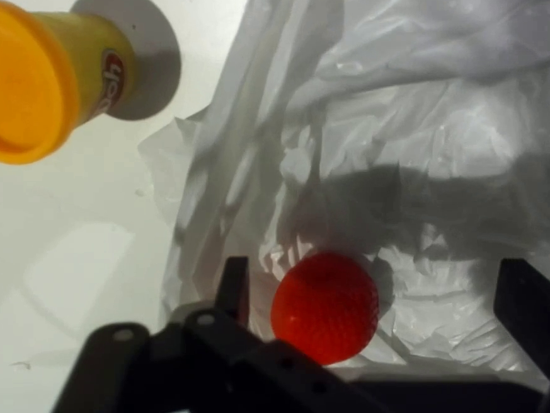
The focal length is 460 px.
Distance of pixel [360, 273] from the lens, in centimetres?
18.3 centimetres.
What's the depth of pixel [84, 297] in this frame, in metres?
0.257 metres.
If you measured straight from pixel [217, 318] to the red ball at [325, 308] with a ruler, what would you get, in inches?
2.6 inches.
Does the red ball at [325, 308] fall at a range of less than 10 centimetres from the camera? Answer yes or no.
No.
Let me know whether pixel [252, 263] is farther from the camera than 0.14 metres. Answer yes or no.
Yes.
